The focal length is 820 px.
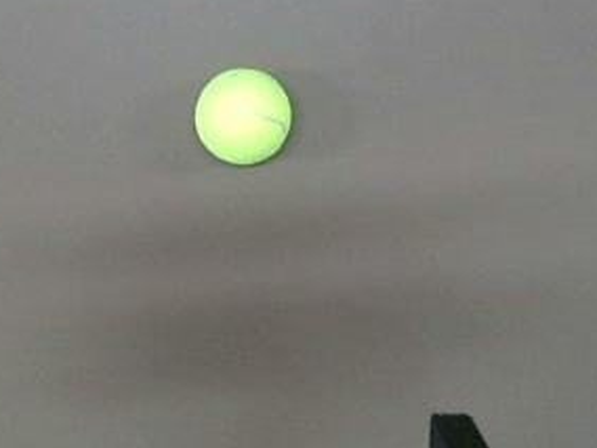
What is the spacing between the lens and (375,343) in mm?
616

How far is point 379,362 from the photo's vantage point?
0.62 metres

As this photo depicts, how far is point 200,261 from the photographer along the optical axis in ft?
1.94

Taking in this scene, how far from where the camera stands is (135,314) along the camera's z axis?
601 mm

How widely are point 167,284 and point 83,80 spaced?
0.521 ft

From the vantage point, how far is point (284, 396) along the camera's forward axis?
0.63 meters

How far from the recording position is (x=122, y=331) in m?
0.60

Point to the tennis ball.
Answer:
(242, 116)

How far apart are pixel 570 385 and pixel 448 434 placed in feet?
1.71

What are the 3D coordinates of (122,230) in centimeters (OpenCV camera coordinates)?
(-12.6, 0.4, 58.4)

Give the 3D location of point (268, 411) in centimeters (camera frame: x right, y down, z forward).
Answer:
(-2.4, 13.8, 63.0)

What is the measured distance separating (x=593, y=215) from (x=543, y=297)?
69 millimetres

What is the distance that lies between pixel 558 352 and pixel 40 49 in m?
0.43

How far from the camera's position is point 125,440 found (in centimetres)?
63.1

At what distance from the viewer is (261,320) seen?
0.61 metres
